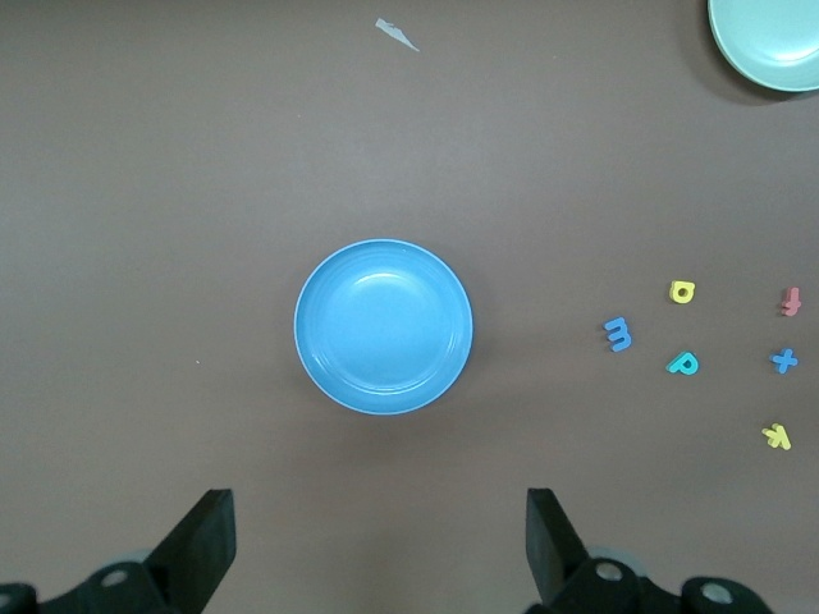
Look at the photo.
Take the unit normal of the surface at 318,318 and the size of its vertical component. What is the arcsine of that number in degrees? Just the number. 67
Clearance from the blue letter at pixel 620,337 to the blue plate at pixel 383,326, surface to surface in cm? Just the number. 15.7
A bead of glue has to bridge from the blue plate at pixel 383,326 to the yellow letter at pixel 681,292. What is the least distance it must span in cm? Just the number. 23.2
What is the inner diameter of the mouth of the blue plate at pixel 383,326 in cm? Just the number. 18.6
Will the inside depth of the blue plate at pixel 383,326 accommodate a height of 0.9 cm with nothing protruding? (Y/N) Y.
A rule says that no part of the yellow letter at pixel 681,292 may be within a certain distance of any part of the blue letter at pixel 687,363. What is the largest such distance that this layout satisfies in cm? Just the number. 5.7
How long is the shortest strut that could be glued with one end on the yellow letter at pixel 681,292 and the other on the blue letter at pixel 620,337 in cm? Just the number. 6.0
